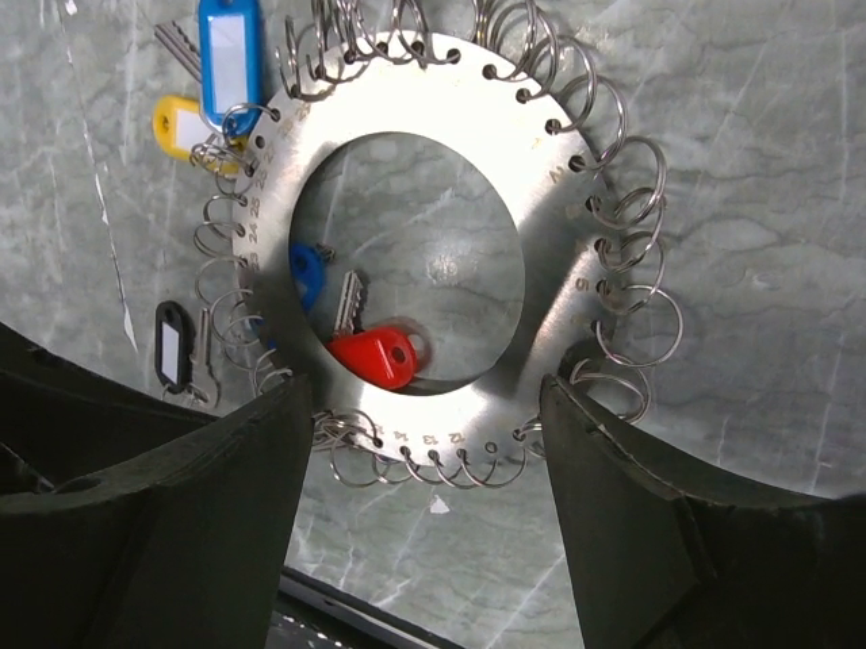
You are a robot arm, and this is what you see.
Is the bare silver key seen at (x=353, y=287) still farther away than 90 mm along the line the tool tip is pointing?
no

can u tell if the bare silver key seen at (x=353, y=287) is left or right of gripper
left

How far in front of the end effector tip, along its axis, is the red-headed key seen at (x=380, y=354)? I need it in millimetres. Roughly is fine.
roughly 27 mm

